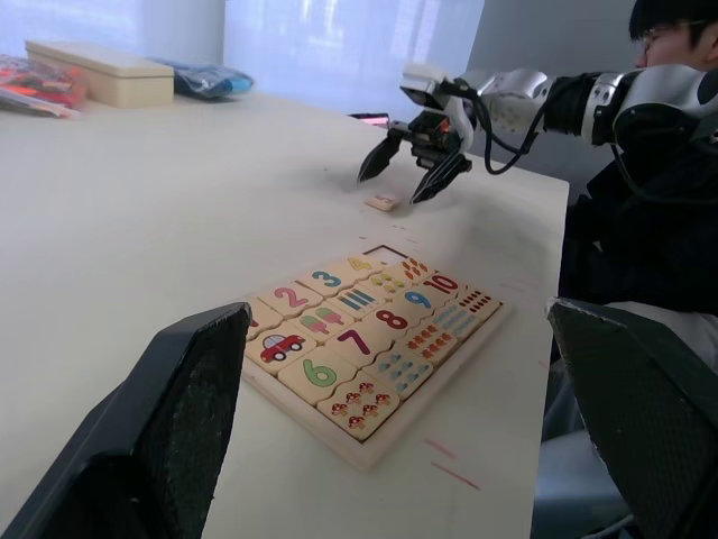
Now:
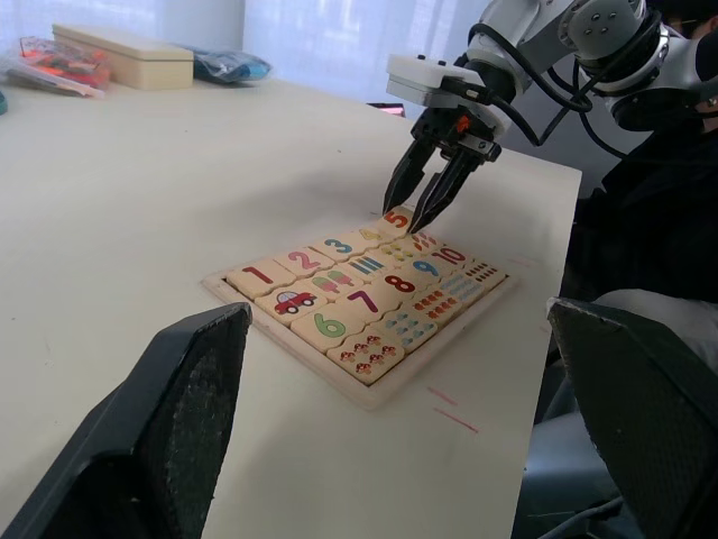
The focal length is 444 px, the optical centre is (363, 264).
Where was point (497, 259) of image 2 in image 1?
[490, 286]
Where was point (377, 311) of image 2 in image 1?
[369, 353]
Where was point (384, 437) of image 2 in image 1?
[380, 502]
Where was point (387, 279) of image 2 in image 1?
[378, 314]
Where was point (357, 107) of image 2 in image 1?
[340, 119]
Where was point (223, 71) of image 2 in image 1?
[205, 86]
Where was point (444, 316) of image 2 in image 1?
[439, 354]
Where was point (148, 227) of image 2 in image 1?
[125, 265]
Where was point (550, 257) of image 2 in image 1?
[543, 280]
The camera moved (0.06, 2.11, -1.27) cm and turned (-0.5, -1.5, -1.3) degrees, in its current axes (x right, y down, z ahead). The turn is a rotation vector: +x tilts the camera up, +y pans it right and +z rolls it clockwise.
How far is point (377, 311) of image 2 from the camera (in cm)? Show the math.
Same point in image 1: (369, 353)
Lens distortion: small
With the camera's turn undone = (369, 353) rotated by (0.5, 1.5, 1.3) degrees = (379, 349)
Disparity in y = 349 - 311 = 38 px
Pixels from centre = 349 - 264 = 85 px
Depth = (focal length * move down - pixels from centre * move ahead) / disparity = (444 * 2.11 - 85 * (-1.27)) / 38 = (936.84 - (-107.95)) / 38 = 1044.79 / 38 = 27.5 cm
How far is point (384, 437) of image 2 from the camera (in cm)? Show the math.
Same point in image 1: (380, 502)
Lens distortion: small
With the camera's turn undone = (380, 502) rotated by (0.5, 1.5, 1.3) degrees = (386, 498)
Disparity in y = 498 - 437 = 61 px
Pixels from centre = 498 - 264 = 234 px
Depth = (focal length * move down - pixels from centre * move ahead) / disparity = (444 * 2.11 - 234 * (-1.27)) / 61 = (936.84 - (-297.18)) / 61 = 1234.02 / 61 = 20.2 cm
